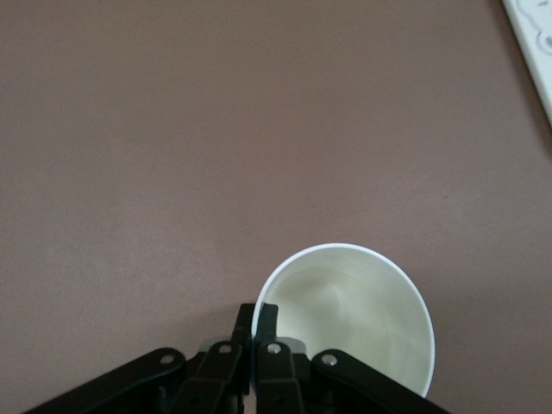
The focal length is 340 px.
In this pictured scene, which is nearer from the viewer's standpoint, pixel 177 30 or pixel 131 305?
pixel 131 305

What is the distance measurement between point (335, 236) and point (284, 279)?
11.3 centimetres

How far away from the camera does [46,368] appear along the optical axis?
255mm

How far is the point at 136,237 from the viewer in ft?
0.92

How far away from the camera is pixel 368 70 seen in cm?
32.1

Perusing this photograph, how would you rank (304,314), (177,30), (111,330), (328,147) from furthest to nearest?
(177,30)
(328,147)
(111,330)
(304,314)

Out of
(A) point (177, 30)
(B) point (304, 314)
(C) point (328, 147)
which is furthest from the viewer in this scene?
(A) point (177, 30)

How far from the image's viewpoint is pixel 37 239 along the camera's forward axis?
0.28 m

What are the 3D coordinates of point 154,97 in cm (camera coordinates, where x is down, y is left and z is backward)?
(-10.6, 11.6, -31.1)

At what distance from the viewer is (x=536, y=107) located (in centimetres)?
31.3

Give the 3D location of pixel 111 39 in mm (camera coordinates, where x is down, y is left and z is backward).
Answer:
(-169, 164, -326)

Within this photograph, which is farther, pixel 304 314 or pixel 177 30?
pixel 177 30

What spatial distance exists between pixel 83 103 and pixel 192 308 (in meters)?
0.21

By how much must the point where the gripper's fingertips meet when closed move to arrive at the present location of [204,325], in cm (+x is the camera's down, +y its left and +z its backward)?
(2.9, 4.8, -9.9)

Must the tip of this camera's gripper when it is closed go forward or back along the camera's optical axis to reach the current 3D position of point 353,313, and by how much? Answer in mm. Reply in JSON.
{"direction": "forward", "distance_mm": 30}

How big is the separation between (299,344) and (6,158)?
31.1 cm

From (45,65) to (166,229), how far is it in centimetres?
20.6

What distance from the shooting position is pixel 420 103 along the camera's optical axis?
313 millimetres

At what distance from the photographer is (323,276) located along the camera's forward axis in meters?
0.19

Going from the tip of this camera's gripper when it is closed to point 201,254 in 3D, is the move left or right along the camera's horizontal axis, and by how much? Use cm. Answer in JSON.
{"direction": "left", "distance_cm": 5.4}

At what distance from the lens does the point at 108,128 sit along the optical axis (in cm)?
30.3

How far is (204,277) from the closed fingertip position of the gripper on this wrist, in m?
0.12

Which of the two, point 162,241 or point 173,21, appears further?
point 173,21

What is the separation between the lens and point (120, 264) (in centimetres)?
27.4

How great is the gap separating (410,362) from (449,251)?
6.41 inches

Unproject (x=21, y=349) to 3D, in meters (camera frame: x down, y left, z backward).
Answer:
(0.108, 0.200, -0.258)

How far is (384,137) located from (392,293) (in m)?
0.19
